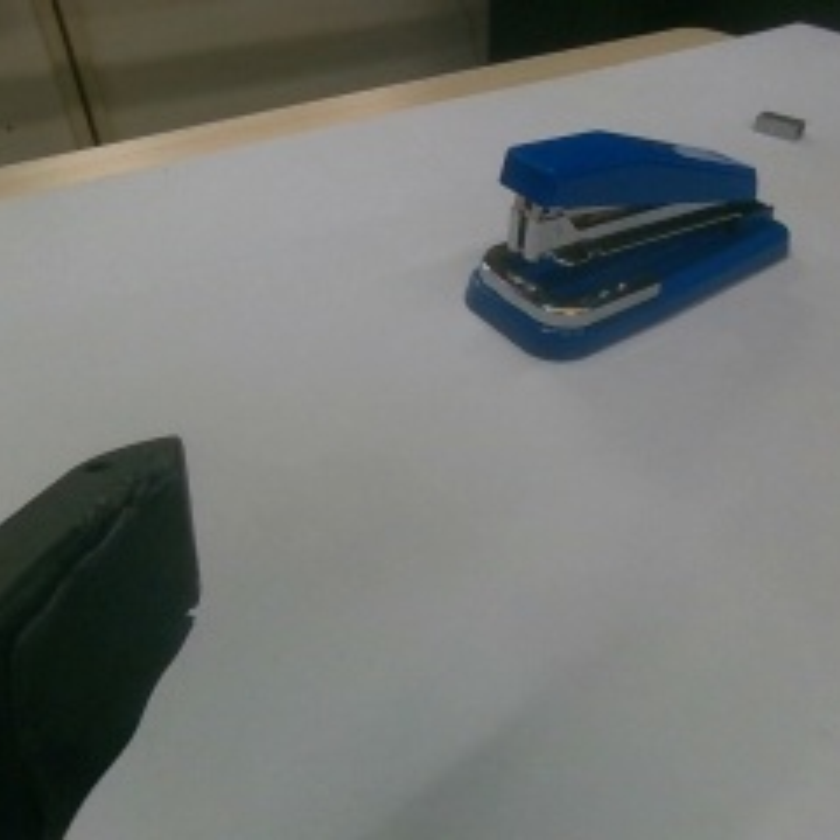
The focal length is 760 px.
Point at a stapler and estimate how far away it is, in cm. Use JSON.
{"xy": [642, 225], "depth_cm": 27.2}
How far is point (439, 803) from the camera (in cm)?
14.7
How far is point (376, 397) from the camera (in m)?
0.238
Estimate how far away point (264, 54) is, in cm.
146.4
